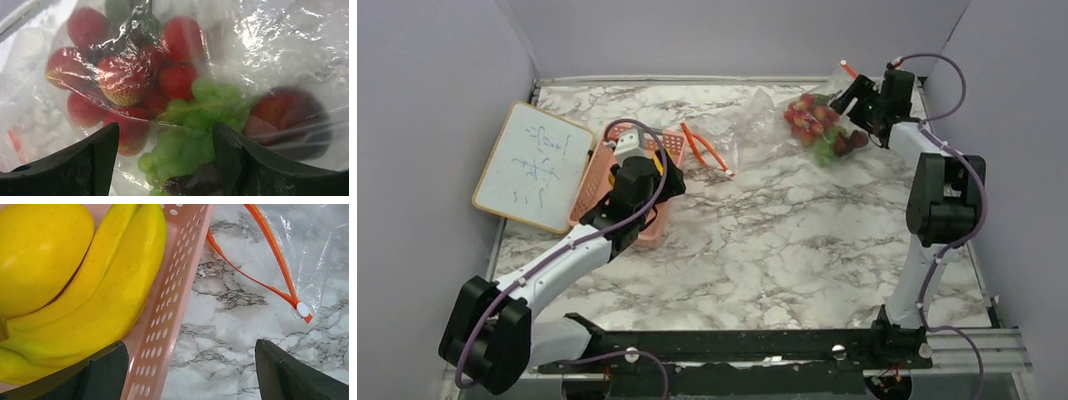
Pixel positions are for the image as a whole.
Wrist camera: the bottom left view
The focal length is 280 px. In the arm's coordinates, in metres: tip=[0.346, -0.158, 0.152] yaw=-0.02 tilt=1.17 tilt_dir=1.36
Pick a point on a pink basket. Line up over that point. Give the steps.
Pink basket: at (181, 243)
Where the gripper would land: (160, 356)
Gap right in the picture: about 0.029 m
Gap up in the picture: about 0.116 m
Picture right, in the arm's axes = (cos(yaw), sin(yaw)) = (cos(-0.02), sin(-0.02)) = (1.000, -0.020)
Picture up, in the arm's axes = (-sin(yaw), cos(yaw)) = (0.020, 1.000)
Move = gap right * picture right + gap up * picture up = 0.029 * (1.000, -0.020) + 0.116 * (0.020, 1.000) = (0.031, 0.115) m
Goal = tip + move = (0.346, -0.158) + (0.031, 0.115) = (0.377, -0.043) m
Length of the move = sqrt(0.031^2 + 0.115^2) = 0.119 m
Lined up to begin with (within 0.02 m)? 0.119 >= 0.02, so no
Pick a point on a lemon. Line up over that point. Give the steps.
Lemon: at (26, 251)
Where the gripper would land: (160, 356)
Gap right in the picture: about -0.095 m
Gap up in the picture: about 0.072 m
Picture right, in the arm's axes = (cos(yaw), sin(yaw)) = (cos(-0.02), sin(-0.02)) = (1.000, -0.020)
Picture up, in the arm's axes = (-sin(yaw), cos(yaw)) = (0.020, 1.000)
Move = gap right * picture right + gap up * picture up = -0.095 * (1.000, -0.020) + 0.072 * (0.020, 1.000) = (-0.094, 0.074) m
Goal = tip + move = (0.346, -0.158) + (-0.094, 0.074) = (0.252, -0.084) m
Length of the move = sqrt((-0.094)^2 + 0.074^2) = 0.120 m
Lined up to begin with (within 0.02 m)? 0.120 >= 0.02, so no
